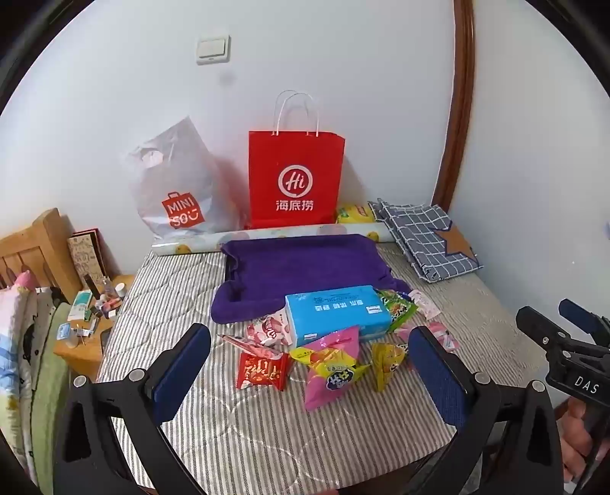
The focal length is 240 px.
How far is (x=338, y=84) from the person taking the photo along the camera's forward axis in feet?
1.740

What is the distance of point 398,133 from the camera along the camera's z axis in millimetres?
648

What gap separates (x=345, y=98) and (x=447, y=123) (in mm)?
409

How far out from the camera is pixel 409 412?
265 mm

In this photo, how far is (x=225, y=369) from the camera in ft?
1.018

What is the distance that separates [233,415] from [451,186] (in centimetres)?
93.8

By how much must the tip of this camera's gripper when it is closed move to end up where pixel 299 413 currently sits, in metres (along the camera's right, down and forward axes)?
(-0.013, 0.172, 0.136)

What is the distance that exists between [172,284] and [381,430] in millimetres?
477

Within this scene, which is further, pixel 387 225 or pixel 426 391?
pixel 387 225

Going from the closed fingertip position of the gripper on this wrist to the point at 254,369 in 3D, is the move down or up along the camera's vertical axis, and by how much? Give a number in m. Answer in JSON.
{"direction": "down", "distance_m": 0.117}

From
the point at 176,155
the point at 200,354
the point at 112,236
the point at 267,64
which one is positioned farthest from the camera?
the point at 112,236

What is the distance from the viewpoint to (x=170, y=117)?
47.7 cm

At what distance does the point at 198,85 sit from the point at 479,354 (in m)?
0.914

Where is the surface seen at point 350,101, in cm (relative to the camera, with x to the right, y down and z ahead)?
(11.9, -46.2, 56.7)

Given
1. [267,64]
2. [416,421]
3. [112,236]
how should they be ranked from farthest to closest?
1. [112,236]
2. [267,64]
3. [416,421]

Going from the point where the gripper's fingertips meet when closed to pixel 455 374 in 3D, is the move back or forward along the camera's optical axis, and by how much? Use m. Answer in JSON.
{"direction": "back", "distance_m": 0.065}

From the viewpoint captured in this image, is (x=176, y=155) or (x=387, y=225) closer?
(x=176, y=155)

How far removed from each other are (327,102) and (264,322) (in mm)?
595

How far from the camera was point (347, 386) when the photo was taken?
28.3 centimetres

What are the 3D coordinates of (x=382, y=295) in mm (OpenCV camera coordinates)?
(126, 63, 389)

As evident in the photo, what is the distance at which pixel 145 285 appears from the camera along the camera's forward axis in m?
0.432

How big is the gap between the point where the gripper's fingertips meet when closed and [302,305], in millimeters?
227

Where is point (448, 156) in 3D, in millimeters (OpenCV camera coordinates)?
(511, -380, 693)

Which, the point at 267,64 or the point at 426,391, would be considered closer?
the point at 426,391

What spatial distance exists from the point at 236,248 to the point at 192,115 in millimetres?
398

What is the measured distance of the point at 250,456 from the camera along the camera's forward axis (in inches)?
8.13

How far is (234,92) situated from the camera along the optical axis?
489 millimetres
